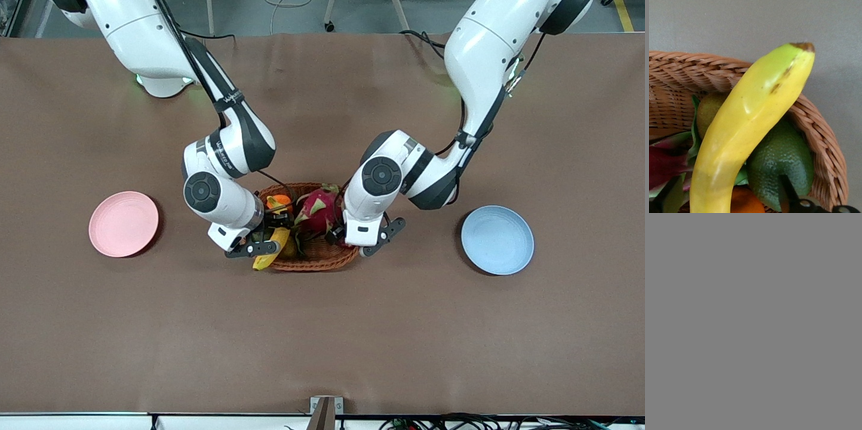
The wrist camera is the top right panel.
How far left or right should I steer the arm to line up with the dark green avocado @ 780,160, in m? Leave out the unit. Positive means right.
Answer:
0.043
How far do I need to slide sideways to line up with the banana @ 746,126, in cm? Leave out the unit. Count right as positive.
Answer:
1.3
